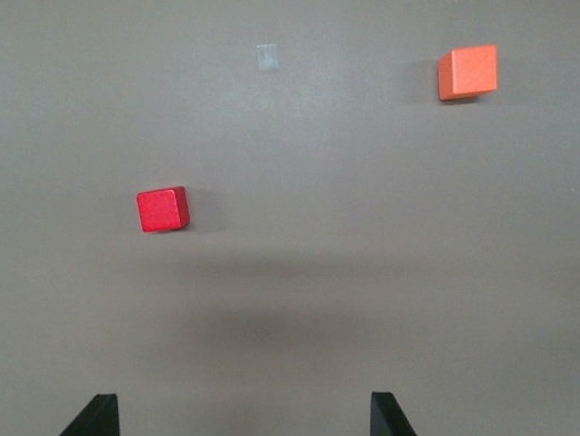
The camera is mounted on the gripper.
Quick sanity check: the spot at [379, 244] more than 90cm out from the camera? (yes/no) no
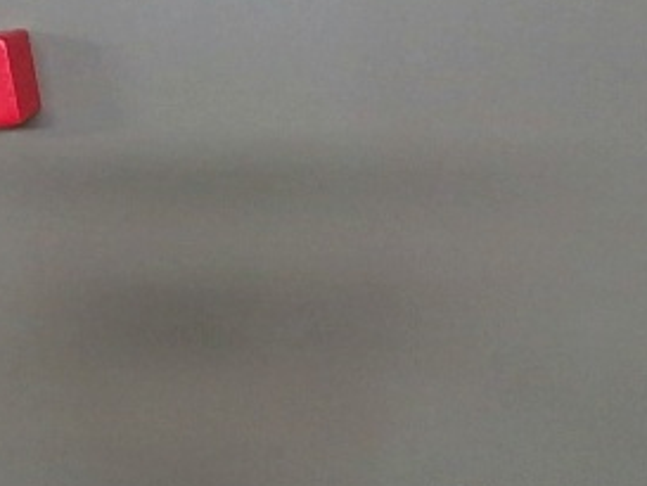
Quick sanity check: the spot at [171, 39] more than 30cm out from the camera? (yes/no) yes
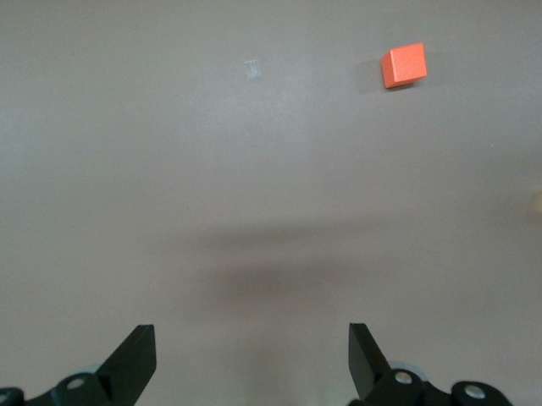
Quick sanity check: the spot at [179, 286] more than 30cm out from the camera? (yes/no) yes
